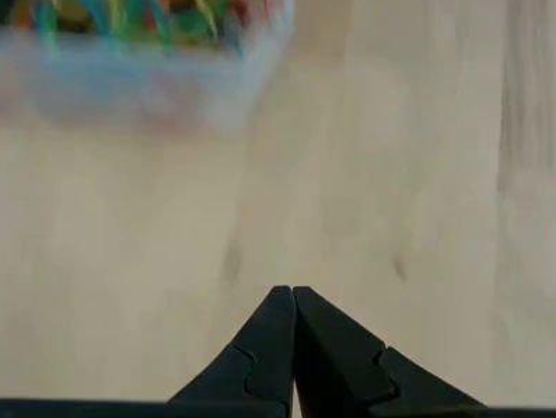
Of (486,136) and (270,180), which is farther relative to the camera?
(486,136)

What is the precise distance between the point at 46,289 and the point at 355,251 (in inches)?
6.29

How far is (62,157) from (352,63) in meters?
0.173

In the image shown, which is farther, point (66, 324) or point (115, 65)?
point (115, 65)

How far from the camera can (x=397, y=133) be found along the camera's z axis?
264 millimetres

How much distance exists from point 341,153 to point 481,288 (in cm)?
10.2

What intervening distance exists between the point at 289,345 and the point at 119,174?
0.625 ft

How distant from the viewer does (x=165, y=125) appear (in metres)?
0.248

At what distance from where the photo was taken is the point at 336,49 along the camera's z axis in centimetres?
27.4

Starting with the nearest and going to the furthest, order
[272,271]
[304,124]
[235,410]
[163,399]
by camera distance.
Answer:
[235,410]
[163,399]
[272,271]
[304,124]

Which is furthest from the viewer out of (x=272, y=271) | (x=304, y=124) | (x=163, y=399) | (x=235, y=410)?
(x=304, y=124)

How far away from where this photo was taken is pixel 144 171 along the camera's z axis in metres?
0.241

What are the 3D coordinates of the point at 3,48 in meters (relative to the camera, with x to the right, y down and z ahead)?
(-0.143, -0.084, 0.226)

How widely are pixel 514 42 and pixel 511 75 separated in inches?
0.89

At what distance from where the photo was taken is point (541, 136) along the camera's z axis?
275 millimetres

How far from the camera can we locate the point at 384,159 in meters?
0.259

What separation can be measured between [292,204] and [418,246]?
0.070m

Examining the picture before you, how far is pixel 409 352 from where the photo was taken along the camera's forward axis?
0.232 meters

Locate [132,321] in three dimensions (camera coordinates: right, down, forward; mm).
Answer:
(-73, 56, 219)

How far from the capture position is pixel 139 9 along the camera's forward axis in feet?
0.762

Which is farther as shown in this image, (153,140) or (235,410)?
(153,140)

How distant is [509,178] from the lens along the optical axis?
10.43 inches

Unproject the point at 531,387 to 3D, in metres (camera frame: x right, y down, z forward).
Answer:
(0.126, 0.090, 0.235)
